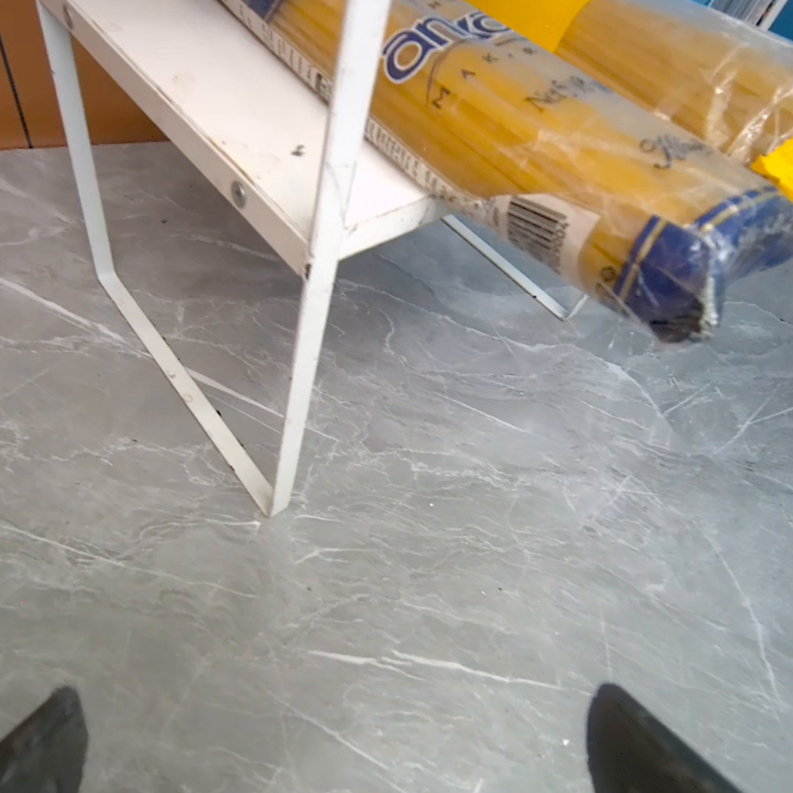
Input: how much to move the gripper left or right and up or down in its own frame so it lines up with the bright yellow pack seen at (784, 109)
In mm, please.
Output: right: 162 mm, then up: 98 mm
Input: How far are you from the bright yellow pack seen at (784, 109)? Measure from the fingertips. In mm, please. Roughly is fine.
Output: 240 mm
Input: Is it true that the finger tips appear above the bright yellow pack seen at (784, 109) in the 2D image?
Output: no
